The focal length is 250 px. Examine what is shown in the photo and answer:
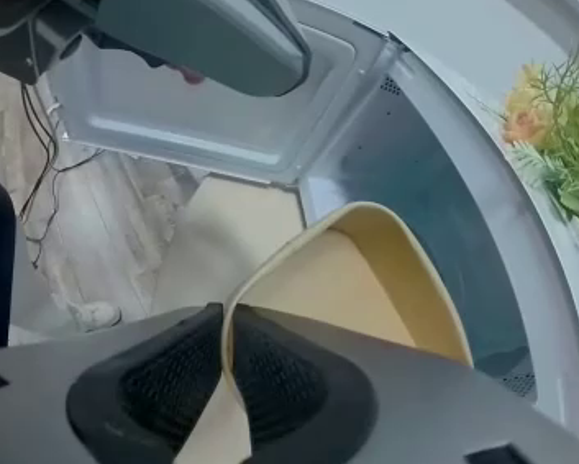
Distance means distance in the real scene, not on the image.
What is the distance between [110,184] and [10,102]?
0.999m

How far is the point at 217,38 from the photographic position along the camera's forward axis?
5.7cm

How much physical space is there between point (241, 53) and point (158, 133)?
0.254m

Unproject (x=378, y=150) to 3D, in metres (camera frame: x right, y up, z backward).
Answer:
(0.133, 0.115, -0.352)

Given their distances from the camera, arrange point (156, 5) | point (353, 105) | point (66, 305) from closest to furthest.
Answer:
point (156, 5) → point (353, 105) → point (66, 305)

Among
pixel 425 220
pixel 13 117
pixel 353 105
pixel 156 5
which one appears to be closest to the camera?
pixel 156 5

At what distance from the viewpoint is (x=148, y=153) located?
0.274 meters

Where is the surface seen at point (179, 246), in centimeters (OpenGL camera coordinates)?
(-13.3, -2.2, -28.5)

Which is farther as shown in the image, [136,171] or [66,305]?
[136,171]

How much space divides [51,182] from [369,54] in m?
1.335

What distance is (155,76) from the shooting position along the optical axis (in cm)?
19.5

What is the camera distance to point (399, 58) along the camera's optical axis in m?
0.197

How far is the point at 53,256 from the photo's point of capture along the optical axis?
74.2 centimetres

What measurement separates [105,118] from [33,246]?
3.247 ft

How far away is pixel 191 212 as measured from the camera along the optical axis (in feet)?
1.013

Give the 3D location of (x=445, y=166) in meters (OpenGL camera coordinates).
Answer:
(0.271, 0.100, -0.400)

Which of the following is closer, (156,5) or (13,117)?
(156,5)

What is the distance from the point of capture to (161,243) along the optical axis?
3.224 feet

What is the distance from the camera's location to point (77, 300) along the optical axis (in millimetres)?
750

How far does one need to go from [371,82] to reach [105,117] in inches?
12.36

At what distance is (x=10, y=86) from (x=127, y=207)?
132.0cm

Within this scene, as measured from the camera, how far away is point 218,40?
0.058 m

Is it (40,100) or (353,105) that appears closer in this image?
(353,105)
